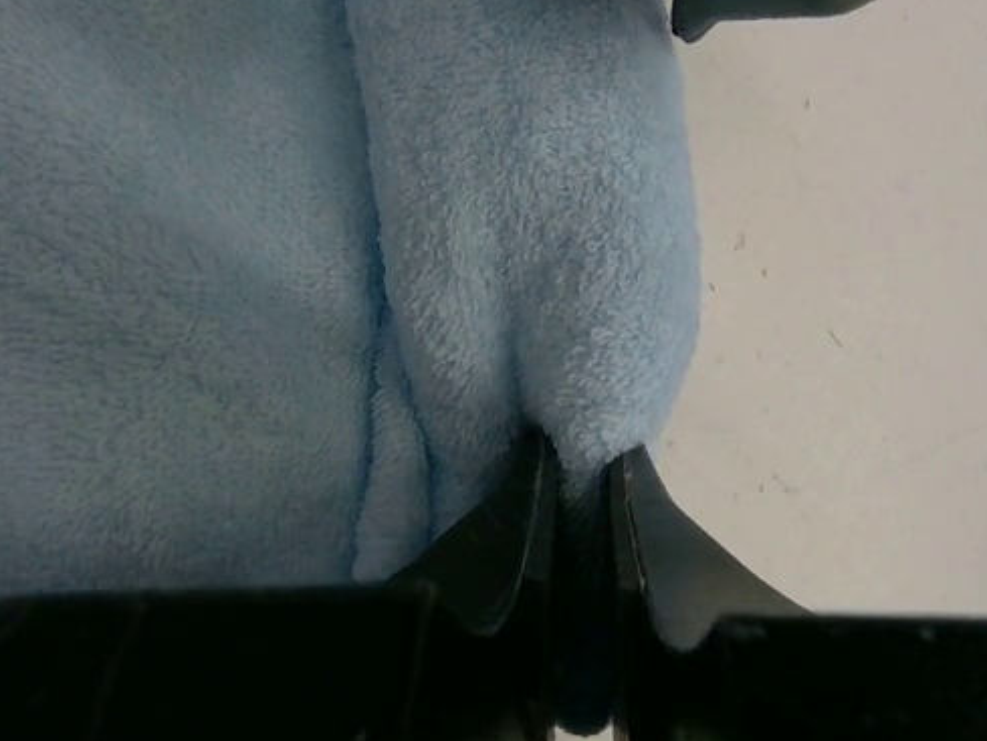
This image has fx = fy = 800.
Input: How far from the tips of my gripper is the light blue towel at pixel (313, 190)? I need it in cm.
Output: 7.1 cm.
